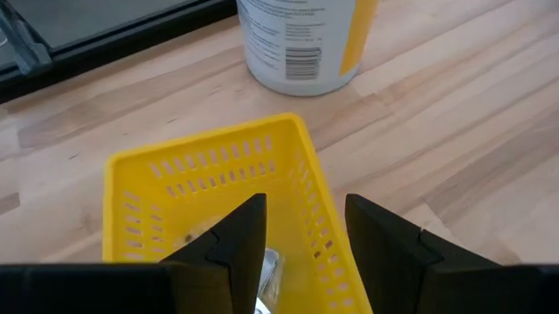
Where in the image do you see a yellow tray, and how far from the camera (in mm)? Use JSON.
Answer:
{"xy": [208, 188], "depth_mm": 199}

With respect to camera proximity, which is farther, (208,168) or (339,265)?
(208,168)

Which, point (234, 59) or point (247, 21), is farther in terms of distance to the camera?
point (234, 59)

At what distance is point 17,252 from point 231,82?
0.20 metres

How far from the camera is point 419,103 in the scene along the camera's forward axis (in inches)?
9.57

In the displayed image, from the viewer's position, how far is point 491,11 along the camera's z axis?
29.7 cm

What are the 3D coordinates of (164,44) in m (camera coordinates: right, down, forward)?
(-0.112, -0.110, 0.281)

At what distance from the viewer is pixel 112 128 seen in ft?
0.78

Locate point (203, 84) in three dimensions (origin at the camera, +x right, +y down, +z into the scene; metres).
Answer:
(-0.067, -0.064, 0.256)

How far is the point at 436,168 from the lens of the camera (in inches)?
8.47

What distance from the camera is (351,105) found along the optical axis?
243 mm

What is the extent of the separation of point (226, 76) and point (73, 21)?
0.18m

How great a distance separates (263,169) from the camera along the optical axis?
19.7cm

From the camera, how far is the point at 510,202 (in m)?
0.20

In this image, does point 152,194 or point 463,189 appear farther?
point 463,189

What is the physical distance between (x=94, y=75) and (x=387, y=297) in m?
0.30

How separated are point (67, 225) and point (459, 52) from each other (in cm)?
35.8

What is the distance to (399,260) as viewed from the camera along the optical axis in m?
0.07
